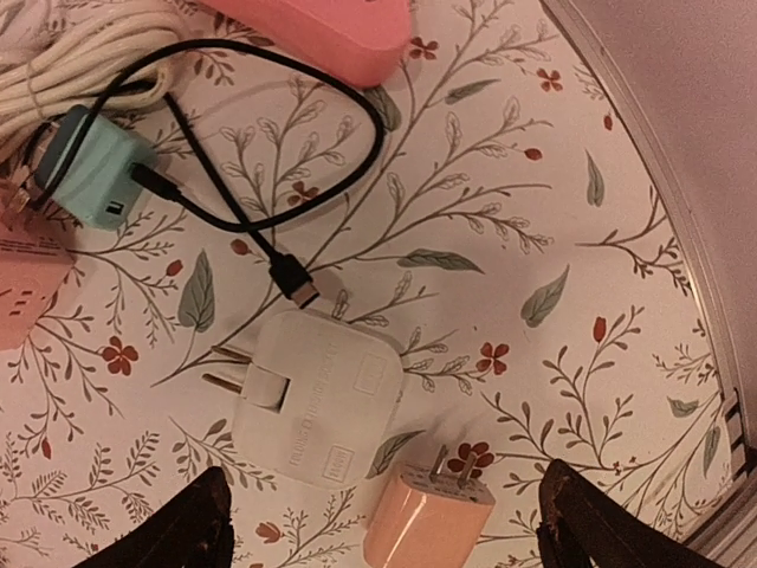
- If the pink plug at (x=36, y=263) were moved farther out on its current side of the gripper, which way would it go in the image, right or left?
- Left
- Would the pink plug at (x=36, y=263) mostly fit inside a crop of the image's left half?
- Yes
